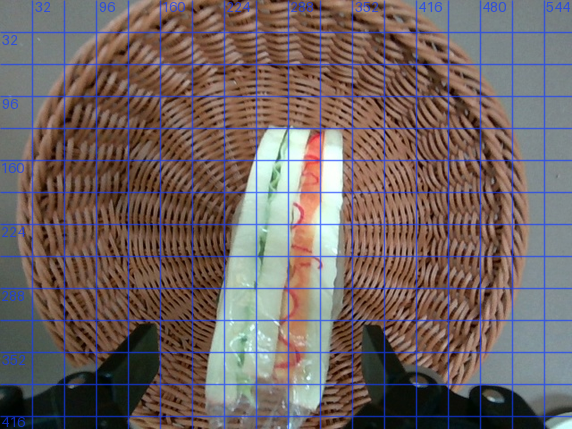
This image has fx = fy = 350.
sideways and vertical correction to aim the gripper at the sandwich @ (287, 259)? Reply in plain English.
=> 0.5 in right and 1.3 in up in the gripper's own frame.
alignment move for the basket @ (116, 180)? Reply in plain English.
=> 4.1 in left and 2.6 in up in the gripper's own frame.
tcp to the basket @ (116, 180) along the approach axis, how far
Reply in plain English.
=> Still 3.3 in.
